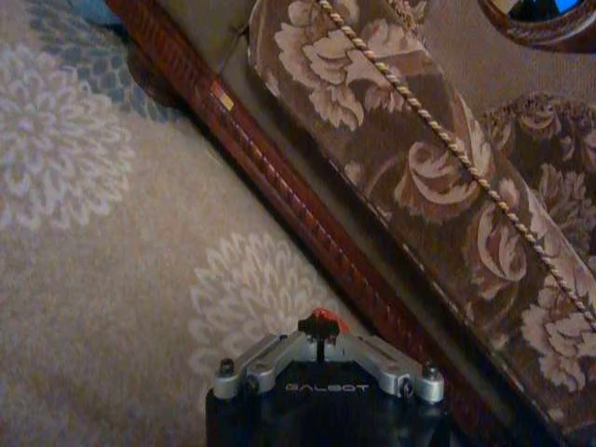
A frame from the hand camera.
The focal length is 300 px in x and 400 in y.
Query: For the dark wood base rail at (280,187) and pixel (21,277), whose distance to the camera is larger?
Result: The dark wood base rail at (280,187) sits farther back.
